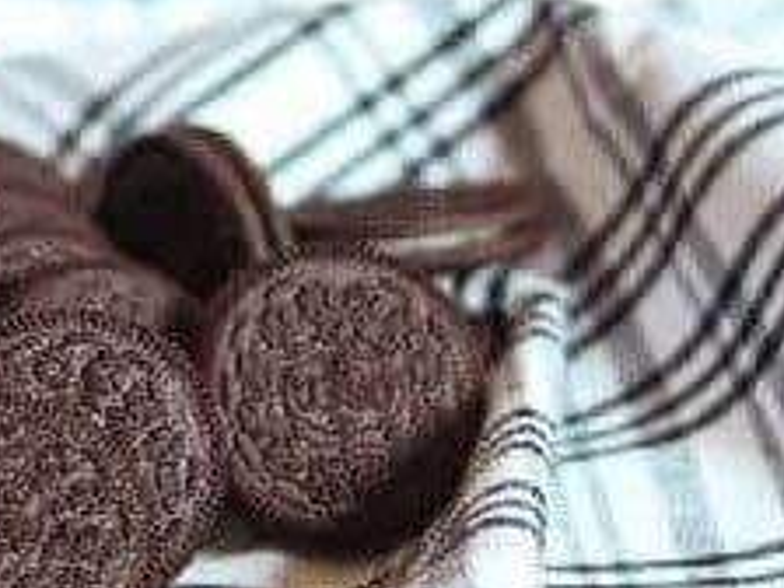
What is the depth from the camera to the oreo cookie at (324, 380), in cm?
54.8
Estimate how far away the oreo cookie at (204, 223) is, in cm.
59.1
